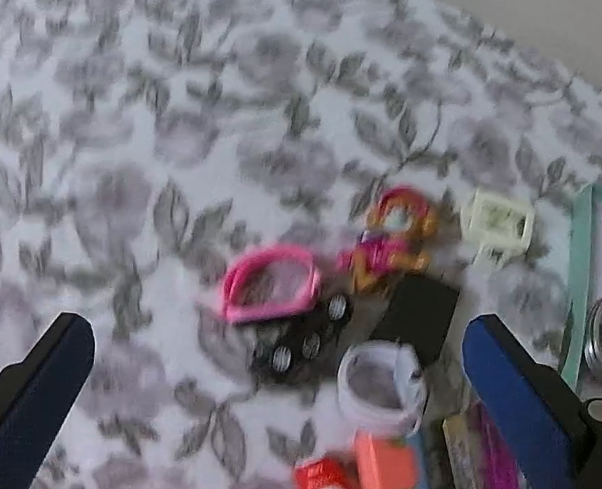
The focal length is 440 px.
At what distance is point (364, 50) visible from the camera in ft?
1.25

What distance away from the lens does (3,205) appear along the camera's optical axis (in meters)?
0.28

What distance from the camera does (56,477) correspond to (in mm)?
215

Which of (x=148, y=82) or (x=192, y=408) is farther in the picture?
(x=148, y=82)

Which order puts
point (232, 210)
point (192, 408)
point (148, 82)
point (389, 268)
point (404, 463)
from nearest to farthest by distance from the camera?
point (404, 463)
point (192, 408)
point (389, 268)
point (232, 210)
point (148, 82)

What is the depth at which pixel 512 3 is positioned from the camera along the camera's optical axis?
0.41 meters

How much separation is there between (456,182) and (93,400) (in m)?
0.30

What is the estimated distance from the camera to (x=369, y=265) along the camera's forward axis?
27.3 centimetres

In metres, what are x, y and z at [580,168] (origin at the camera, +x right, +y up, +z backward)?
(0.265, 0.063, -0.347)

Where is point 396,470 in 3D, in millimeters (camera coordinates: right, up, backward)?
(55, -130, -223)

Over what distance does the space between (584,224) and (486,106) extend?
0.14m

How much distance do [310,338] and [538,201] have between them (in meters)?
0.23

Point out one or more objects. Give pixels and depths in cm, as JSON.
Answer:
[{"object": "flowered bedspread", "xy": [78, 159], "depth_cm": 30.8}]

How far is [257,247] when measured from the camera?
0.29m

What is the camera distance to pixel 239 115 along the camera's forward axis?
33.8 centimetres

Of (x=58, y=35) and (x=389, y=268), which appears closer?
(x=389, y=268)

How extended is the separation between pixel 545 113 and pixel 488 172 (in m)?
0.12

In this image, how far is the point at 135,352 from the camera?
0.840 ft
